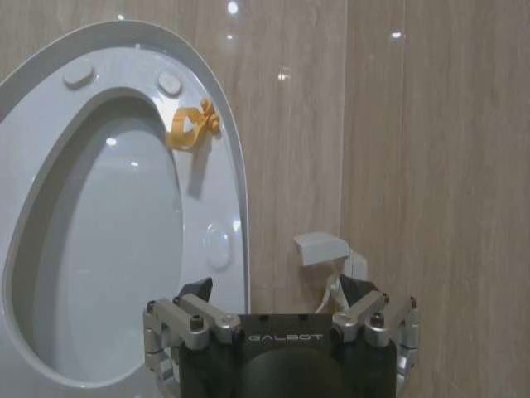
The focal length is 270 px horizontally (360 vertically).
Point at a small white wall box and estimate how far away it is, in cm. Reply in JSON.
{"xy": [317, 246], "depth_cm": 62.1}
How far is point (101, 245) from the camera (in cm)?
39.4
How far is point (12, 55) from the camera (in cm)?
57.7
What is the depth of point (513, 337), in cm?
30.4
